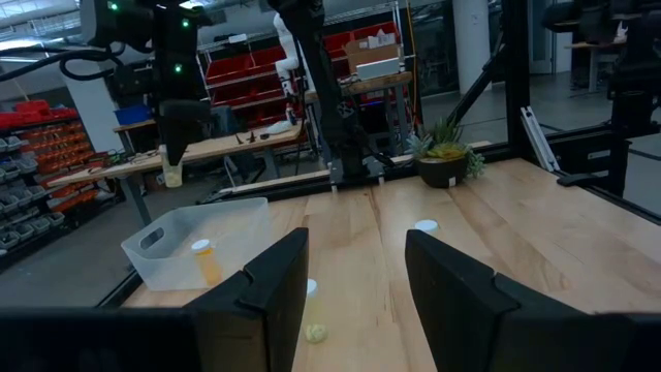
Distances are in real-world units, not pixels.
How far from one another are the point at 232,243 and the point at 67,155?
4.794m

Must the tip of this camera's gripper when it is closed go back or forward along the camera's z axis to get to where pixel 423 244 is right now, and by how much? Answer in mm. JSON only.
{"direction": "back", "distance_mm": 17}

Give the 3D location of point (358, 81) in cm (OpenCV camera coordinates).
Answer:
(17.4, -72.6, 224.1)

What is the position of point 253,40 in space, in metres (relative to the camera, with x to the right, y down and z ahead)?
(-0.980, -1.832, 4.107)

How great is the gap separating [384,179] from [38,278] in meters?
3.431

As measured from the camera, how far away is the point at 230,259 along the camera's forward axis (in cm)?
48.8

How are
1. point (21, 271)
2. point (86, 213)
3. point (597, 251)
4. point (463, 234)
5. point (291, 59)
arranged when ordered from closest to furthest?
point (597, 251), point (463, 234), point (291, 59), point (21, 271), point (86, 213)

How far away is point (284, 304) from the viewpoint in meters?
0.073

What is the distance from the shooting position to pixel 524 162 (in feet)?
2.323

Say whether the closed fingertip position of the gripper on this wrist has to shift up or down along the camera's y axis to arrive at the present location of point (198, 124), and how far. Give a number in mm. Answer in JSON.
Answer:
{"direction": "up", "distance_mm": 112}

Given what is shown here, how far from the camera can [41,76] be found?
4.218 m

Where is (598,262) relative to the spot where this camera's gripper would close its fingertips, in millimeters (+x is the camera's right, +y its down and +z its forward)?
(287, 63, 260)

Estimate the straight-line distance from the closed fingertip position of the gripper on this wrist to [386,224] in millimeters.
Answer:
458

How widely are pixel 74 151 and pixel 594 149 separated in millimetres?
5142

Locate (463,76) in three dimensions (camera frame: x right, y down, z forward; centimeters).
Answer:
(176.7, -152.4, 451.3)

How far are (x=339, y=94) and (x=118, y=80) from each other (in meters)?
0.412

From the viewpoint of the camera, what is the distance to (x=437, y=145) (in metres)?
0.667

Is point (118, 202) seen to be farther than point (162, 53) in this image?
Yes

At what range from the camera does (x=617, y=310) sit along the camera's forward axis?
30.6 centimetres

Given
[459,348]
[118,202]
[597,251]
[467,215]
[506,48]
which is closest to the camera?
[459,348]

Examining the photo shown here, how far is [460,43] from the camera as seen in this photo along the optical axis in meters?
4.416

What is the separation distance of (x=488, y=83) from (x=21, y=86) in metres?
5.627

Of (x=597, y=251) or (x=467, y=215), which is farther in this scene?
(x=467, y=215)

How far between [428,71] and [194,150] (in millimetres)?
3341

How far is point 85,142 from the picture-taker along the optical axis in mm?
4318

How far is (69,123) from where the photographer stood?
4191mm
